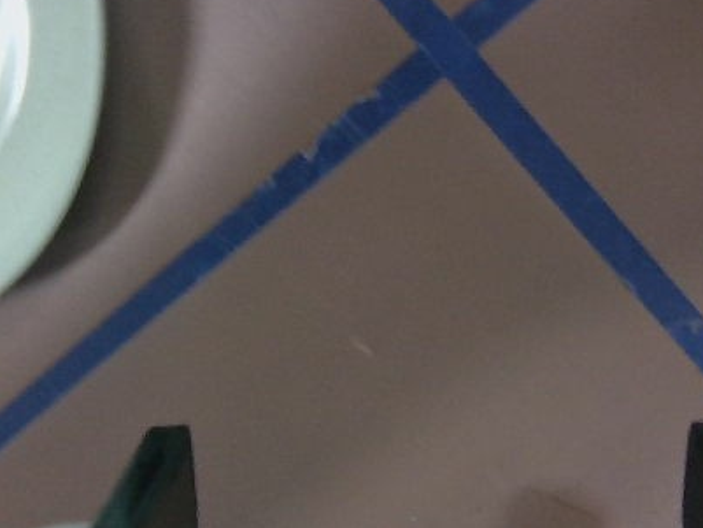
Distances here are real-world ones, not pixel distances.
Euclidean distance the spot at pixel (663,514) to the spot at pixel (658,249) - 8.5 centimetres
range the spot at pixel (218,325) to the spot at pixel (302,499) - 6.4 centimetres
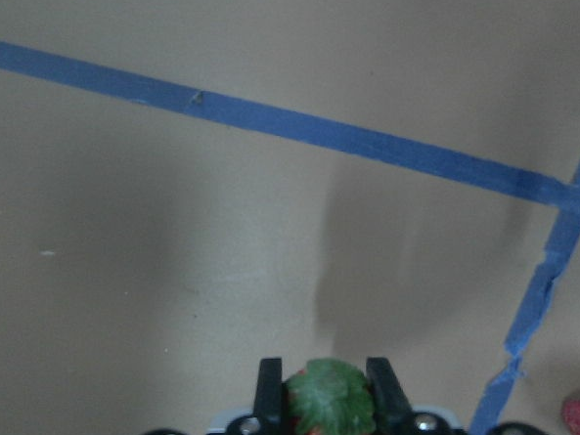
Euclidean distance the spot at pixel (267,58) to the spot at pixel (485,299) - 11.8 centimetres
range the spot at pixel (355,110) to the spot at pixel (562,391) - 13.3 centimetres
